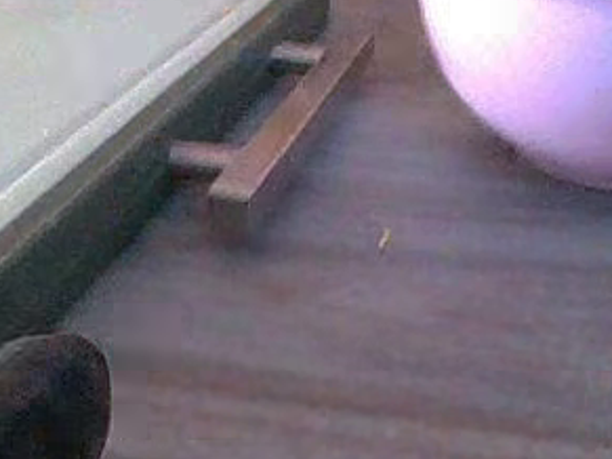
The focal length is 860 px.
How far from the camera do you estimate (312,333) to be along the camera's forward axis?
0.186 m

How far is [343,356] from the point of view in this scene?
178mm

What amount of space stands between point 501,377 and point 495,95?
8.9 cm

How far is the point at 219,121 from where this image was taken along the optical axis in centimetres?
27.8

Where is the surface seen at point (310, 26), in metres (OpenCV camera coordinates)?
(0.002, -0.085, 0.377)

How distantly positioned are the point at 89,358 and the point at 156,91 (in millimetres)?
172

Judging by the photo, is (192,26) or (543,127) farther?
(192,26)

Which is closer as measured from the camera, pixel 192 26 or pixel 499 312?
pixel 499 312

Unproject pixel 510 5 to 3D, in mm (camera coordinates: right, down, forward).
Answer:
(50, -54, 214)

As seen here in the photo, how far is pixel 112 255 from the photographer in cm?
21.3

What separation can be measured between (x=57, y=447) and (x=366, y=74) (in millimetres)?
261

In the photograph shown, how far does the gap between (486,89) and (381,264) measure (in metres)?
0.060

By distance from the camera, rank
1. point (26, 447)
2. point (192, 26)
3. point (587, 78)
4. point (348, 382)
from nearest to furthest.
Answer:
point (26, 447) → point (348, 382) → point (587, 78) → point (192, 26)

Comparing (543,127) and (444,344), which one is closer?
(444,344)

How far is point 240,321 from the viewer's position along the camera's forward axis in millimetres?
190

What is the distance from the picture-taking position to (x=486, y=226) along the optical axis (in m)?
0.231

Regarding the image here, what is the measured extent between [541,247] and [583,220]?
21 millimetres

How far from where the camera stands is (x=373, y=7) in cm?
41.3

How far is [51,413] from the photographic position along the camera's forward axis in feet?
0.262

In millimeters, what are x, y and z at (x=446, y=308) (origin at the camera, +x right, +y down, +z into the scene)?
(33, 18, 196)

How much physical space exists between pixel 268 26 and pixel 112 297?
15.6cm

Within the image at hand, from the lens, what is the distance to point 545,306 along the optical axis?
0.650ft

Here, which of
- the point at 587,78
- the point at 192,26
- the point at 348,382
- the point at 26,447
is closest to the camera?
the point at 26,447
